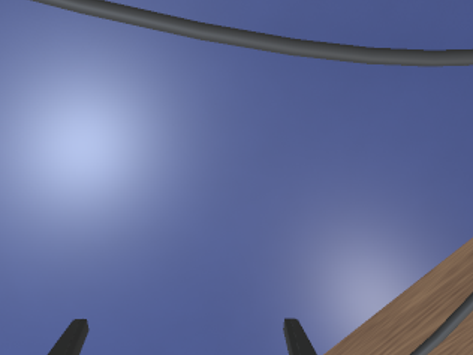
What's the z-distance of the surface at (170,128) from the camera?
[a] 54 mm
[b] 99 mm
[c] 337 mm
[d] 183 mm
[d] 183 mm

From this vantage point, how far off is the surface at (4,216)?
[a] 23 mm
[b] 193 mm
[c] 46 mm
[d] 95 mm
[b] 193 mm

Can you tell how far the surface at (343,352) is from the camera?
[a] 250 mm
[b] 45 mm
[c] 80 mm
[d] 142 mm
[a] 250 mm

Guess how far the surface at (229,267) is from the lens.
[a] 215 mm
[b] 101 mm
[a] 215 mm

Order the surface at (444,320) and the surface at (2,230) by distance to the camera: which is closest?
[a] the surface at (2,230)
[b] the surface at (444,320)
[a] the surface at (2,230)

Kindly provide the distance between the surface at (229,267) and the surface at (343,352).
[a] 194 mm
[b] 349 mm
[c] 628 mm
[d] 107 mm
[d] 107 mm

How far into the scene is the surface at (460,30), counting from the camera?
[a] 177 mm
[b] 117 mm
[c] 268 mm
[a] 177 mm

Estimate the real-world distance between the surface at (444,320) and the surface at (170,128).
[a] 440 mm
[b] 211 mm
[b] 211 mm

